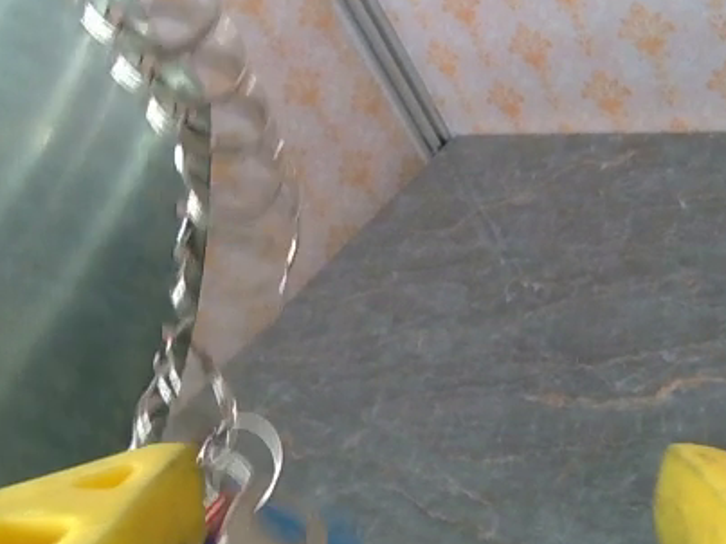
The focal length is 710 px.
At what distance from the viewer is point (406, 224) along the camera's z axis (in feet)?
2.581

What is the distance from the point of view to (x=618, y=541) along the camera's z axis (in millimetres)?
383

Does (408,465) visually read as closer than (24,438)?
No

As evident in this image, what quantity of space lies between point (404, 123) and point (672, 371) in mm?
566

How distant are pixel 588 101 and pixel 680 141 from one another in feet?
0.402

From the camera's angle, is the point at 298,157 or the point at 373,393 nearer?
the point at 373,393

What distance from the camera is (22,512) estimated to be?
77 mm

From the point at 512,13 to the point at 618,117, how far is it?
15.6 cm

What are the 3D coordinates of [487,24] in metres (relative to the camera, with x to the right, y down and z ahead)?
(0.136, -0.272, 0.744)

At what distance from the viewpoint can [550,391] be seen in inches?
19.23

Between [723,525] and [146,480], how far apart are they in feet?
0.203

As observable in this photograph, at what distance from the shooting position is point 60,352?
16.2cm

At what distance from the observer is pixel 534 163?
740 mm

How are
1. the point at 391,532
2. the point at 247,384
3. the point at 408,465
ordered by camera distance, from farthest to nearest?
the point at 247,384
the point at 408,465
the point at 391,532

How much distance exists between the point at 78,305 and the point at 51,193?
0.024 meters

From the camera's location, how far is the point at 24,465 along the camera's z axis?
173 mm

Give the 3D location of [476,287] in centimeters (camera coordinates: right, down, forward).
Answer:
(10.2, 1.3, 62.7)

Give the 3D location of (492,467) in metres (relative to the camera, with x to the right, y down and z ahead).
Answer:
(0.086, 0.128, 0.468)

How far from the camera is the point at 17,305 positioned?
0.163m

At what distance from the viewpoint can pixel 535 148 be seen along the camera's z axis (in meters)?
0.762

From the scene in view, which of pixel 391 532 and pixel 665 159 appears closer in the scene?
pixel 391 532

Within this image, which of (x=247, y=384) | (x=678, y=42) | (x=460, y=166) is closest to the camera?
(x=678, y=42)

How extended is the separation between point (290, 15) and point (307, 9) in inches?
0.94
